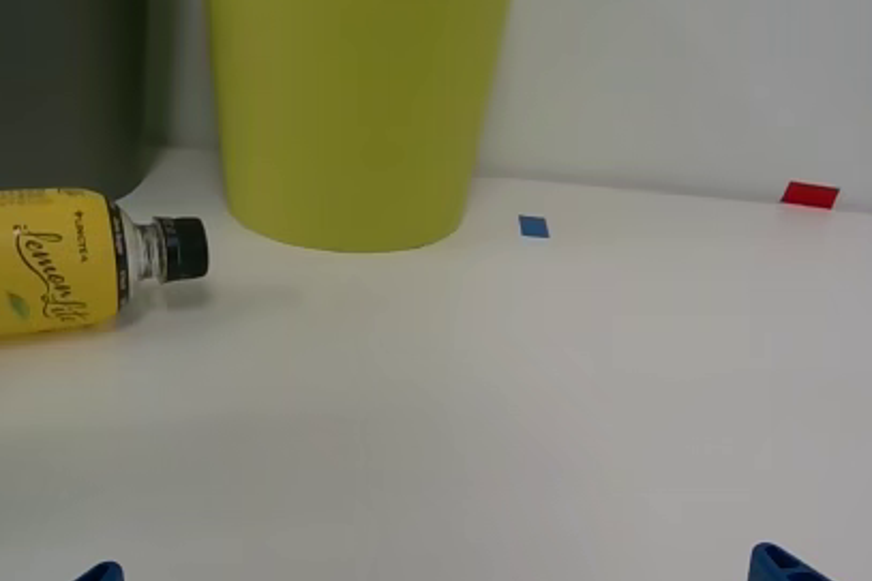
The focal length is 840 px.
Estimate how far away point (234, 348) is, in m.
0.396
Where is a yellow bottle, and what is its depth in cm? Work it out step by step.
Position in the image: (35, 266)
Edges: (62, 190), (69, 332)
Size in the image = sqrt((69 - 62)^2 + (332 - 190)^2) = 142 px
Actual size ≈ 6.3 cm
Distance from the camera = focal length * actual size / size in the image = 840 * 6.3 / 142 = 37.3 cm
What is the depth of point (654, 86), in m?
0.636
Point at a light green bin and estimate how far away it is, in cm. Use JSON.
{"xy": [354, 9], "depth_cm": 42.8}
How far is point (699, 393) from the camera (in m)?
0.406
